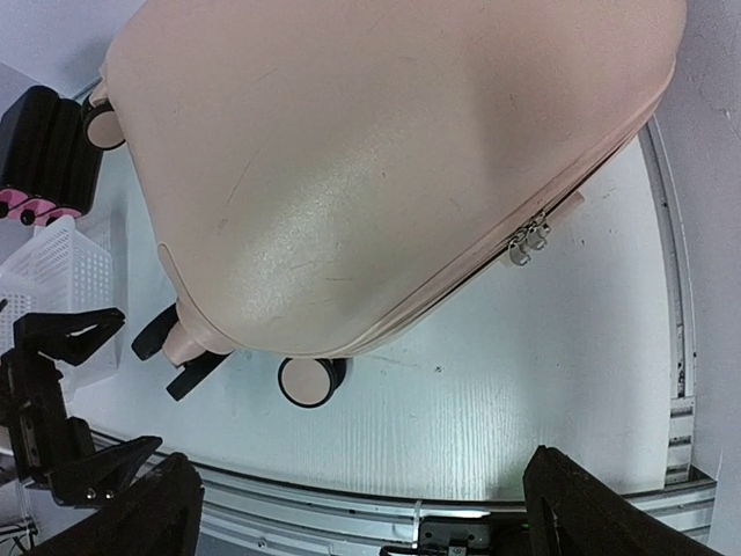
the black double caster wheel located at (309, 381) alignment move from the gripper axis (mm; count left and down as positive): [48, 152]
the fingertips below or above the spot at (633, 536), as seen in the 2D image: above
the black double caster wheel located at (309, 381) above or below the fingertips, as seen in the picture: above
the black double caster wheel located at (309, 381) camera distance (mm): 354
